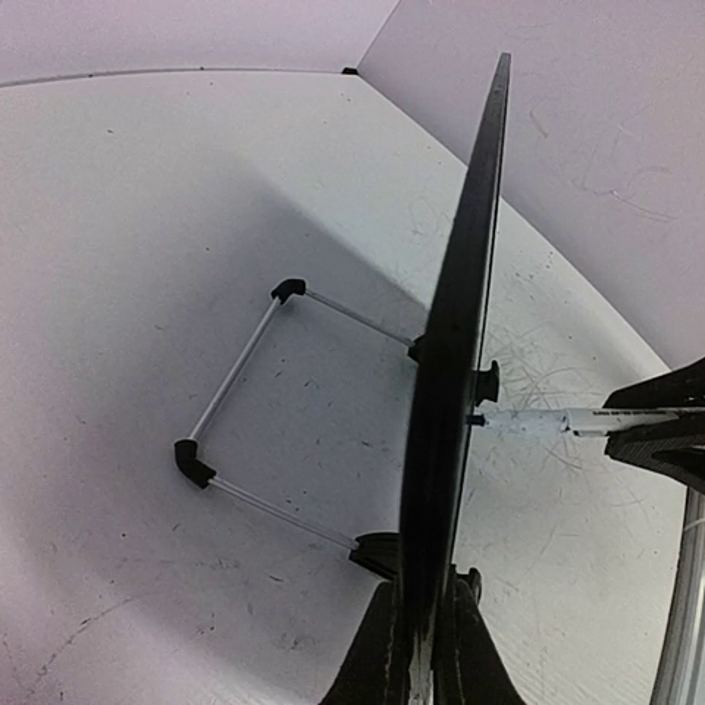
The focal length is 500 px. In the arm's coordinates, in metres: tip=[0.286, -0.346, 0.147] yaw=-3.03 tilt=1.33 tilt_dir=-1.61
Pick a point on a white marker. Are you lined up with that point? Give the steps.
White marker: at (550, 422)
Going straight down, the gripper lands at: (248, 673)
Offset right in the picture ≈ 0.050 m
Offset up in the picture ≈ 0.071 m
Picture right, in the arm's axes = (cos(yaw), sin(yaw)) = (cos(-3.03), sin(-3.03)) = (-0.994, -0.111)
Picture up, in the arm's axes = (-sin(yaw), cos(yaw)) = (0.111, -0.994)
Move = offset right · picture right + offset up · picture up = 0.050 · (-0.994, -0.111) + 0.071 · (0.111, -0.994) = (-0.042, -0.076) m
Target = tip + move = (0.286, -0.346) + (-0.042, -0.076) = (0.244, -0.422) m
Distance to move = √((-0.042)² + (-0.076)²) = 0.087 m
Lined up (within 0.02 m)? 0.087 ≥ 0.02, so no
